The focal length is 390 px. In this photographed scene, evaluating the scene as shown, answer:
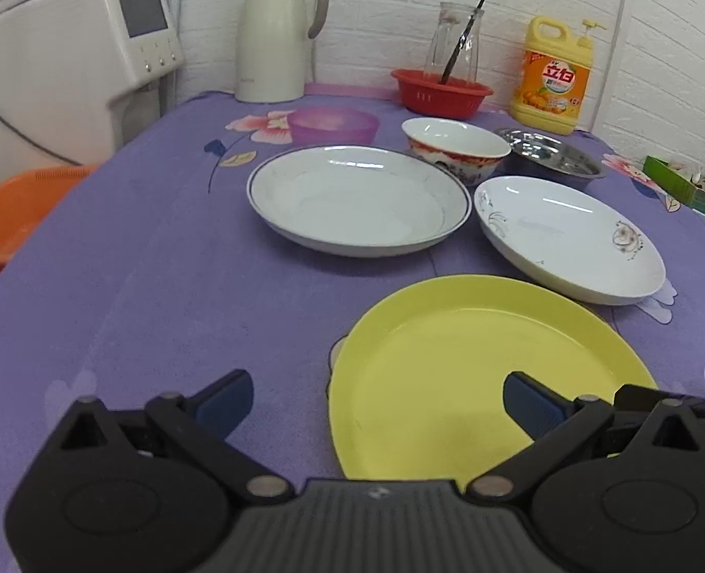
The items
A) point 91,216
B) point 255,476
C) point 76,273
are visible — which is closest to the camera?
point 255,476

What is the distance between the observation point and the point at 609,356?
194 mm

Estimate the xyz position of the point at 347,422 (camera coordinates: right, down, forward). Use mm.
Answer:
(-3, 60, 162)

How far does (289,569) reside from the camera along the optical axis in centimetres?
4.2

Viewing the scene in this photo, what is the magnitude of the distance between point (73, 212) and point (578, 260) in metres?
0.463

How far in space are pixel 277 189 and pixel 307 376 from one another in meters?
0.179

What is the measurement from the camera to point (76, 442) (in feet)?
0.226

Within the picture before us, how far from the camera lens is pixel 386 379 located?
0.188 metres

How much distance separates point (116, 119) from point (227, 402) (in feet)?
2.117

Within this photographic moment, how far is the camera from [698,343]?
0.216m

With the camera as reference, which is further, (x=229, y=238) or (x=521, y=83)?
(x=521, y=83)

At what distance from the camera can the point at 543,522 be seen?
0.152 ft

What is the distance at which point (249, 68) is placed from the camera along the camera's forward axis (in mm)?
567

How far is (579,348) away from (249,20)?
0.660 meters

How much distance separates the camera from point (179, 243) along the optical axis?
0.867 ft

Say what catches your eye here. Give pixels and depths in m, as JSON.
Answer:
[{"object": "desk", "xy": [137, 298], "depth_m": 0.218}, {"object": "yellow plate", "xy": [479, 376], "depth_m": 0.192}]

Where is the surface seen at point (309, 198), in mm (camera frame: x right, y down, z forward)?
(-37, -74, 316)

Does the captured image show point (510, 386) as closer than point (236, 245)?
Yes
